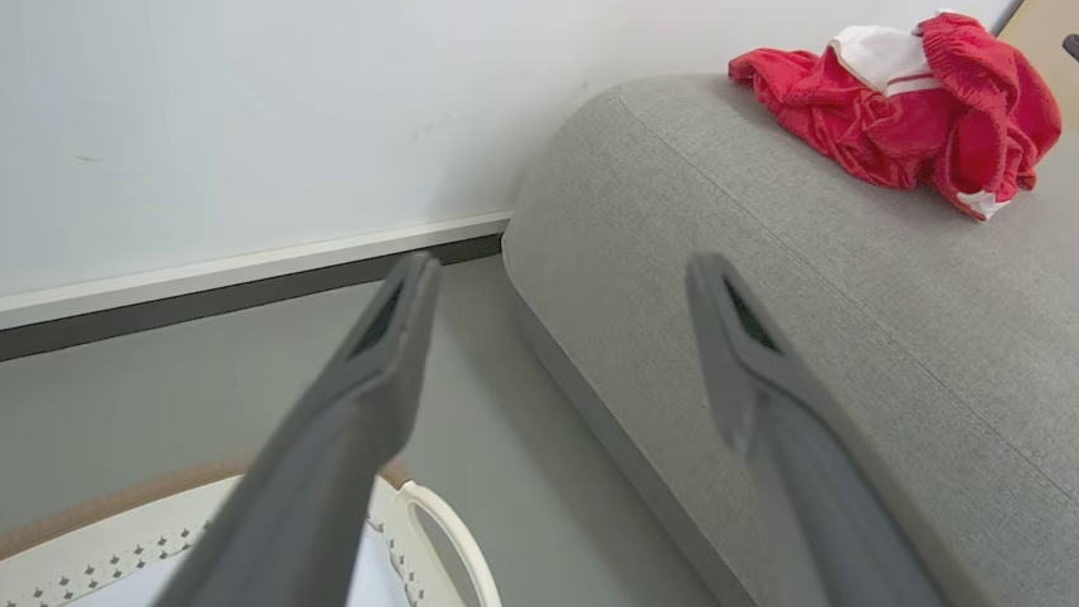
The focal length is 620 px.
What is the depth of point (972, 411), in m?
0.36
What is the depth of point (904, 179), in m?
0.48
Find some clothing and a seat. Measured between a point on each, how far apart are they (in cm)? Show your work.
Clothing: at (900, 113), depth ≈ 45.7 cm
Seat: at (937, 309), depth ≈ 40.3 cm
Difference across the image ≈ 13.9 cm
Depth difference = 45.7 - 40.3 = 5.4 cm
Straight-line distance = √(difference across the image² + depth difference²) = √(13.9² + 5.4²) = 14.9 cm
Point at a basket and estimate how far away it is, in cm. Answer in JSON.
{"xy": [118, 548], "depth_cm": 33.7}
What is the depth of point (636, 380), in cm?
51.6
